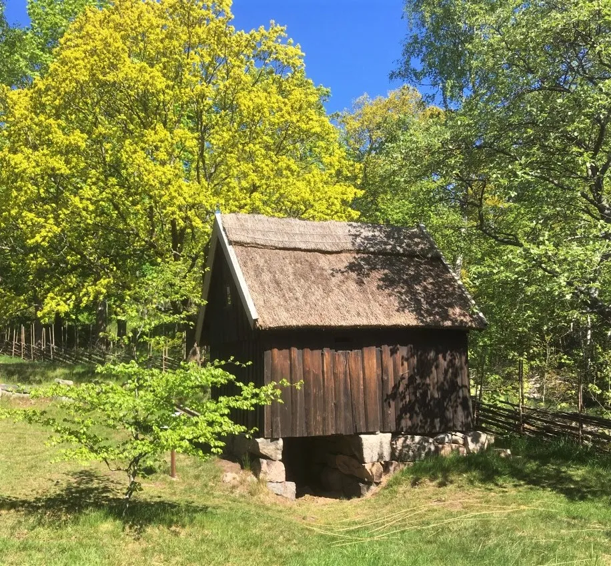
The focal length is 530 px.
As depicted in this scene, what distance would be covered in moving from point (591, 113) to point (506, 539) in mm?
8188

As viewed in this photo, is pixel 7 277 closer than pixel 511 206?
No

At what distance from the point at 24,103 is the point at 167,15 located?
217 inches

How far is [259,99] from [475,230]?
8.26m

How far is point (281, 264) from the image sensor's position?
13.1 metres

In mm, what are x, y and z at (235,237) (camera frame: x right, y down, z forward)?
(-1722, -1137, 13086)

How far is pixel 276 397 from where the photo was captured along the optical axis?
11.7 meters

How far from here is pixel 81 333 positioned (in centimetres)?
4256

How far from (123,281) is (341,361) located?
8572mm

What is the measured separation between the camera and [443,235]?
19.9 m

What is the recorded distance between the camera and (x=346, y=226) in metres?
15.0

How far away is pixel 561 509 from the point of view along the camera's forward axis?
942cm

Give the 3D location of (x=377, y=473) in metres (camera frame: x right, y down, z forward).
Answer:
(1.73, 4.54, 12.65)

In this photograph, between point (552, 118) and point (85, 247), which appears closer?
point (552, 118)

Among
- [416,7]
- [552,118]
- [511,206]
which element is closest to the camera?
[552,118]

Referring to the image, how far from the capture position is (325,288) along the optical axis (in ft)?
42.3

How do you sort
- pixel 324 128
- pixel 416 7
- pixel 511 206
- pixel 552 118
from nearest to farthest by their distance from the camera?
pixel 552 118, pixel 511 206, pixel 324 128, pixel 416 7

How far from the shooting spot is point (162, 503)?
9375 millimetres

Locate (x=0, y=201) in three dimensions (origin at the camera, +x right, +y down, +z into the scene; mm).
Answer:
(-9400, -2507, 16312)

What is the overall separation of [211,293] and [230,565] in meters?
9.28

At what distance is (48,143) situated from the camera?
54.9ft

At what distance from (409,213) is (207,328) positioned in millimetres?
11487

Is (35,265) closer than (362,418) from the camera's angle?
No
